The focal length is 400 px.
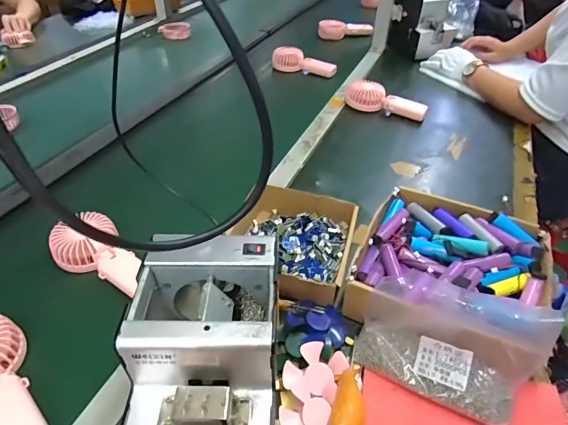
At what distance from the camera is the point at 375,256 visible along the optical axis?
51.8 cm

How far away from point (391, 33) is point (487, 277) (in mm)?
871

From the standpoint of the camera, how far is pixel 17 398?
0.40 m

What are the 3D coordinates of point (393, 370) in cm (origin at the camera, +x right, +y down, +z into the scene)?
(11.4, 16.4, 41.2)

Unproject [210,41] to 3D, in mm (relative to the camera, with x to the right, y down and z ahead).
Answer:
(-264, -620, 1435)

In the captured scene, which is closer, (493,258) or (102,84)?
(493,258)

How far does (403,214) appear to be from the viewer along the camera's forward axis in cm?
56.2

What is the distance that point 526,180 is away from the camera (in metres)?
0.70

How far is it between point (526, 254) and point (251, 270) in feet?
1.16

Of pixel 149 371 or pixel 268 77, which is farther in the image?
pixel 268 77

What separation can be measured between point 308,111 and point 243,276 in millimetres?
880

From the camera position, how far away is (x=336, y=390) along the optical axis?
410 millimetres

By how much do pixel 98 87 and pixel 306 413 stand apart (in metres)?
0.95

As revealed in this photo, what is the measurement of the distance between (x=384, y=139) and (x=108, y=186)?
572 mm

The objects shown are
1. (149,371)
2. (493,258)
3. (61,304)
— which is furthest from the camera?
(61,304)

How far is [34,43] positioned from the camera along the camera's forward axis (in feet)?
3.77

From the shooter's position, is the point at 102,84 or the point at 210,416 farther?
the point at 102,84

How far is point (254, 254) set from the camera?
37.7 centimetres

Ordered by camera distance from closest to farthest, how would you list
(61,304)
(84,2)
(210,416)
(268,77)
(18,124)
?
(210,416) → (61,304) → (18,124) → (268,77) → (84,2)

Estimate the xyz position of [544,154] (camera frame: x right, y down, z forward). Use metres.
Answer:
(0.575, -0.128, 0.877)

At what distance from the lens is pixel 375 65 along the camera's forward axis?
3.747 ft

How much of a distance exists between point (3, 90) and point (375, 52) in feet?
3.08

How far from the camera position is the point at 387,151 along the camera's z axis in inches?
31.57
